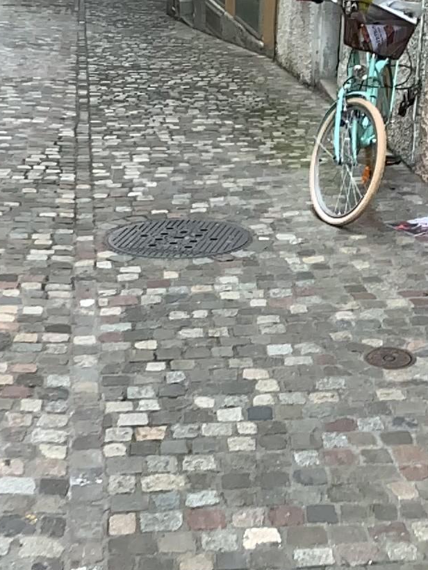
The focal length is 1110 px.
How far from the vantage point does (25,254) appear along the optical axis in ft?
16.1

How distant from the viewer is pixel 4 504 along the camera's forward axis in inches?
117

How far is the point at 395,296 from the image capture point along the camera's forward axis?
4436 millimetres

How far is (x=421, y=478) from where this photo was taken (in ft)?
10.2

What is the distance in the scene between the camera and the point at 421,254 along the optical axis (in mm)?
4882

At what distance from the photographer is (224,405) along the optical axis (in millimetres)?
3570

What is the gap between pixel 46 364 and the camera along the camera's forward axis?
12.7ft

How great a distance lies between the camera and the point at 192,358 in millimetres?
3916
